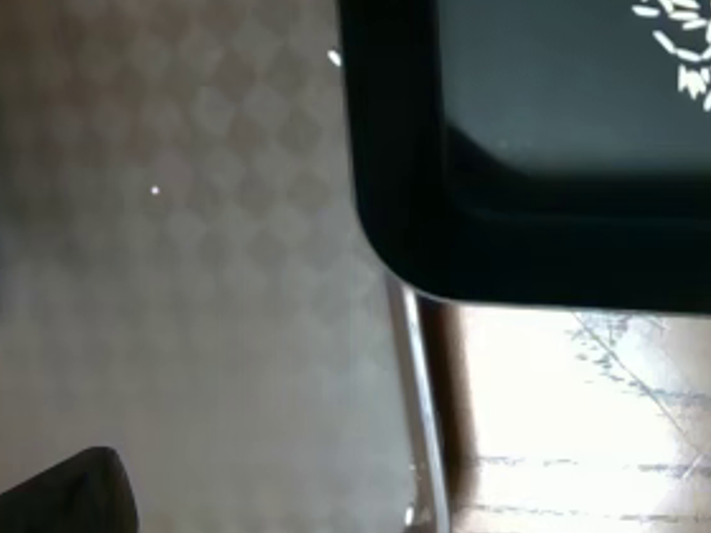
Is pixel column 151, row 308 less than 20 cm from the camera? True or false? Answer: false
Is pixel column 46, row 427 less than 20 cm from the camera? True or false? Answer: false
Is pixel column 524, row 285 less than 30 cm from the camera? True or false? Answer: true
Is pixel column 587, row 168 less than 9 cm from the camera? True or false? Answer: false
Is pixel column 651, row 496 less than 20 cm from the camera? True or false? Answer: false
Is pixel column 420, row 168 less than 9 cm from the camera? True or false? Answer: false
